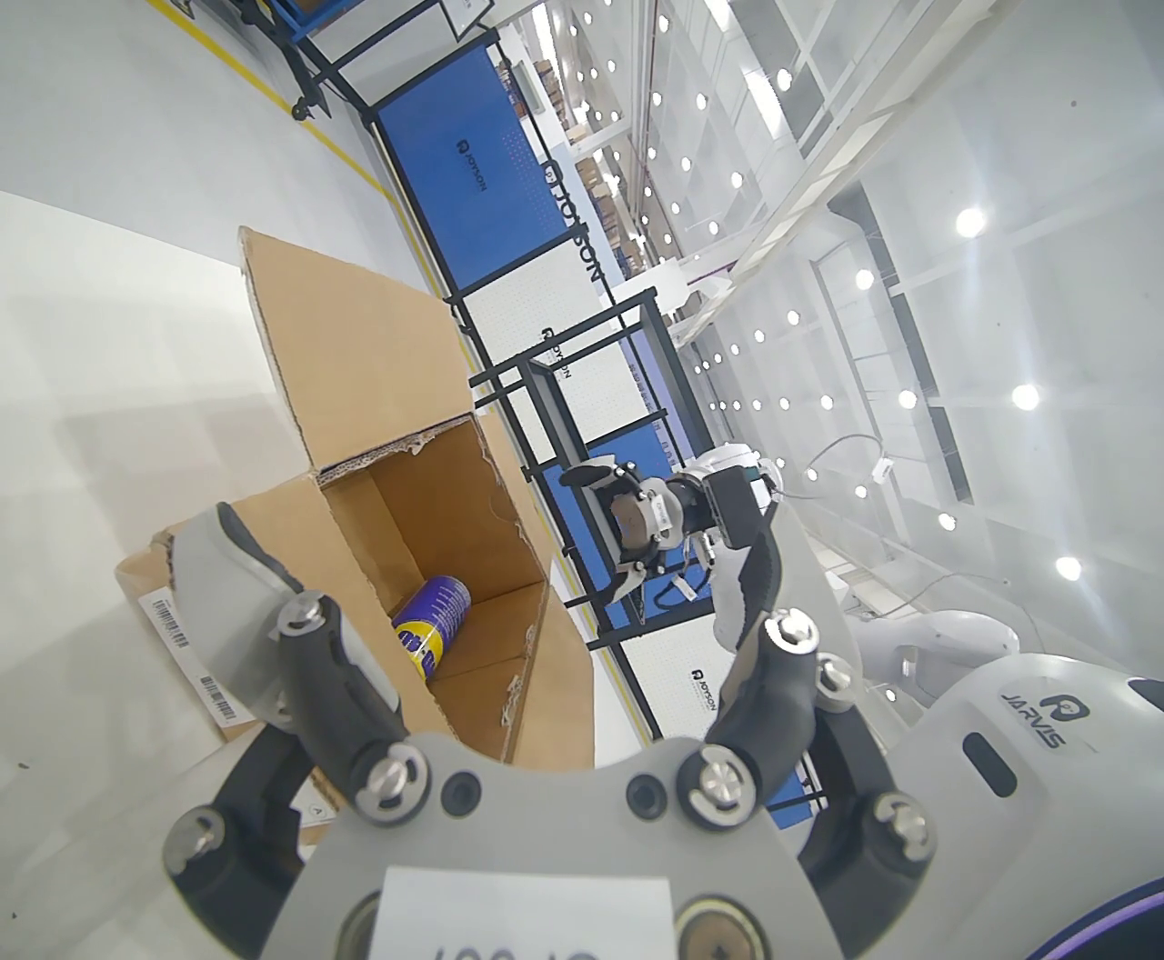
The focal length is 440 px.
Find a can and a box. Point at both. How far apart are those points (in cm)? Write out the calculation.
Can: pixel (432, 624), depth ≈ 43.1 cm
Box: pixel (364, 362), depth ≈ 27.2 cm
Offset across the image ≈ 21.4 cm
Depth offset = 43.1 − 27.2 = 15.9 cm
Distance = √(offset across the image² + depth offset²) = √(21.4² + 15.9²) = 26.7 cm
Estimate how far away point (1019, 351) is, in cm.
337.7
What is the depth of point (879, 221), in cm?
399.4
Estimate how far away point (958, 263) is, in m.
3.51
